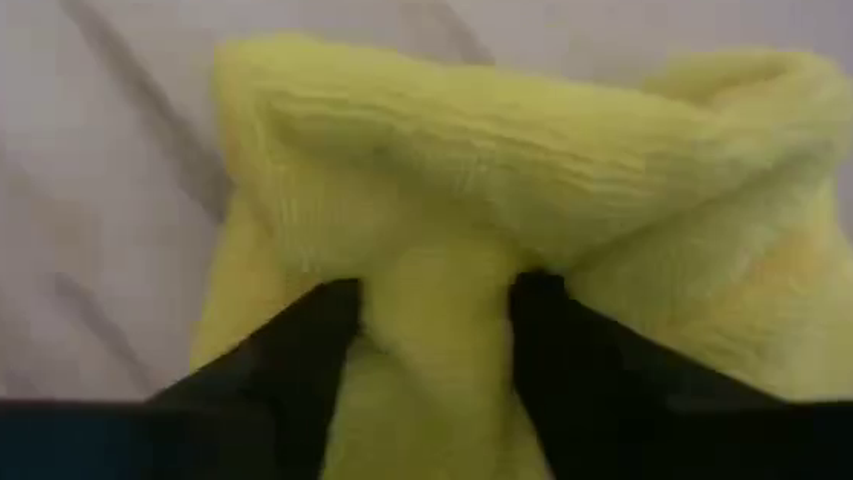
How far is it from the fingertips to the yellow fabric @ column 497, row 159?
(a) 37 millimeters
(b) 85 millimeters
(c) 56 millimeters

(a) 37 millimeters

